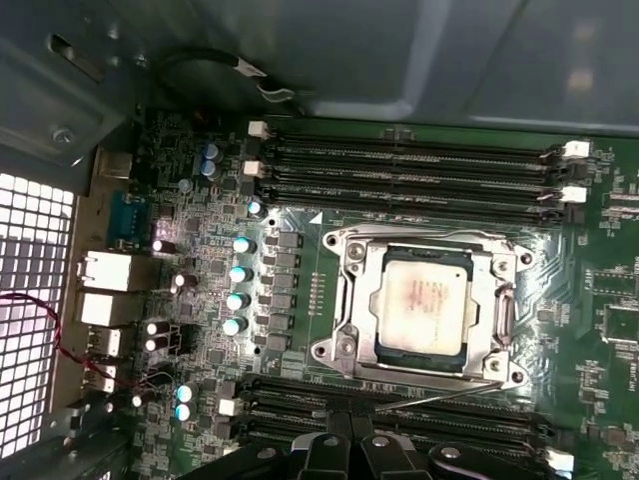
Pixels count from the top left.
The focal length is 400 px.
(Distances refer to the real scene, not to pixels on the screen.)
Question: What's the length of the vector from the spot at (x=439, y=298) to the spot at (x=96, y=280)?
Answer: ~16.1 cm.

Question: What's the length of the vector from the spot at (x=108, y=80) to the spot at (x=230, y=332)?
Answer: ~12.2 cm.

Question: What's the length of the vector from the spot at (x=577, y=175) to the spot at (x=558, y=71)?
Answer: ~5.2 cm.

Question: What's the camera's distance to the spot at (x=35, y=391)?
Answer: ~16.8 cm.

